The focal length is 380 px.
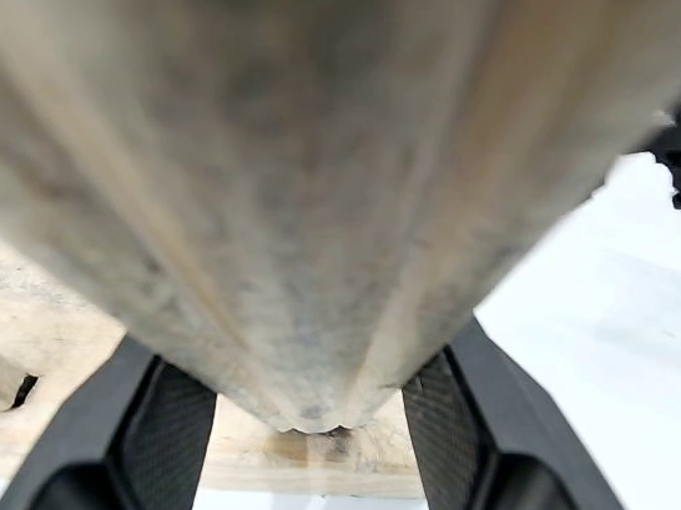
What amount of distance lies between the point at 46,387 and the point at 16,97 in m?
0.152

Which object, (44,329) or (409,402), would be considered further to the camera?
(44,329)

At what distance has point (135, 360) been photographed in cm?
6.1

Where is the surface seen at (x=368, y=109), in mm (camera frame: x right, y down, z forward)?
(2, -12, 33)

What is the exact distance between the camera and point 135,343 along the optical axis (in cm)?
6.4

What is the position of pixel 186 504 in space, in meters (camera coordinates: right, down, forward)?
(-0.029, 0.047, 0.068)

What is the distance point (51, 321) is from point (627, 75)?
20.4 cm

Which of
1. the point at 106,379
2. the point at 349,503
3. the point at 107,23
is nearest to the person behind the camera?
the point at 107,23

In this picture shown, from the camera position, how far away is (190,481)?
0.069 meters

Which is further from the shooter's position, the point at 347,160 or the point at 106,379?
the point at 106,379

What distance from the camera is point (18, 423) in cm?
12.7

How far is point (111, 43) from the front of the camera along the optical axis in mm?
28

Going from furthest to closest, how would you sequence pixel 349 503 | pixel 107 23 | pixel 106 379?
1. pixel 349 503
2. pixel 106 379
3. pixel 107 23

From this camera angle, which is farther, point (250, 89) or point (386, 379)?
point (386, 379)

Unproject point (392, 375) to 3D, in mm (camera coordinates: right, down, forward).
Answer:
(10, 24, 72)

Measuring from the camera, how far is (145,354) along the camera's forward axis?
6.2cm

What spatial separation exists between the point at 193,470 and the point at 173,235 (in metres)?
0.054

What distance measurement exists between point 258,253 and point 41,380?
15.1 centimetres

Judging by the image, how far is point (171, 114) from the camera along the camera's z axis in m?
0.032

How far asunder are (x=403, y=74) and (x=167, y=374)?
0.058 metres

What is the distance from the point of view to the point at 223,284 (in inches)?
1.94

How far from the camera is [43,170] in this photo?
3.5cm

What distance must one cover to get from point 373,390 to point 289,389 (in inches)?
0.72
